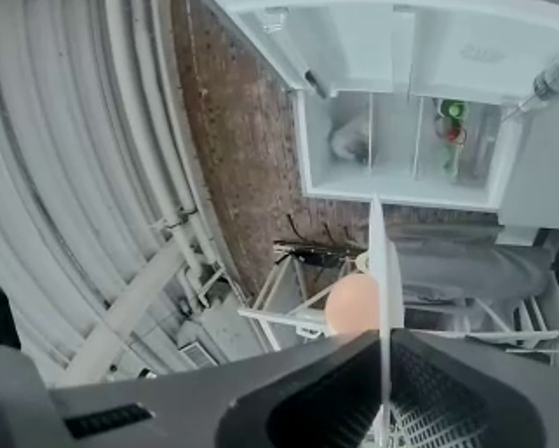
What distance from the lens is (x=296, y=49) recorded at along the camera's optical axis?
1.533 feet

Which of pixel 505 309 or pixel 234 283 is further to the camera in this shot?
pixel 234 283

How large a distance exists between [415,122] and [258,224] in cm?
141.5

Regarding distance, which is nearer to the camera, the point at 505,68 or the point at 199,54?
the point at 505,68

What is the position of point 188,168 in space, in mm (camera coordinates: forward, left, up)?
(1898, 634, 371)

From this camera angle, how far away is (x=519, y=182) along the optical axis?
62.8 centimetres

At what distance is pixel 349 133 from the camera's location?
1134 millimetres

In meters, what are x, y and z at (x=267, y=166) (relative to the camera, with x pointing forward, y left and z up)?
(1.808, 0.090, 0.380)

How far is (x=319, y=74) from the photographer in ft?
1.932

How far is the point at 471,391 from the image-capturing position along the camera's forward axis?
0.052m

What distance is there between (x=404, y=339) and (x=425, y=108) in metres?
1.275

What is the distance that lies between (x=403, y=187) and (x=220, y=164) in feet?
4.542

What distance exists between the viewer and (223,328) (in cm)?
255.4

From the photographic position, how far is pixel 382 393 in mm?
101

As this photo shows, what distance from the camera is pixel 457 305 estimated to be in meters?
1.128

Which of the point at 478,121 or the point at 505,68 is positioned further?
the point at 478,121

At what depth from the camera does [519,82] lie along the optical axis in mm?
411

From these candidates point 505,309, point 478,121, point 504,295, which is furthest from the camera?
point 505,309

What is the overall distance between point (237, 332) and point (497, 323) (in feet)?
7.789

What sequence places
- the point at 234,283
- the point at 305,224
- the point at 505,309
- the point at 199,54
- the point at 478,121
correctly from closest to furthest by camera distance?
1. the point at 478,121
2. the point at 505,309
3. the point at 199,54
4. the point at 305,224
5. the point at 234,283

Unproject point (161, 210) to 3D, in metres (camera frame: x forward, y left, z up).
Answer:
(1.848, 0.794, 0.085)

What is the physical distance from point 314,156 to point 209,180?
4.098 feet

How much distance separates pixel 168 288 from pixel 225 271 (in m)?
0.513
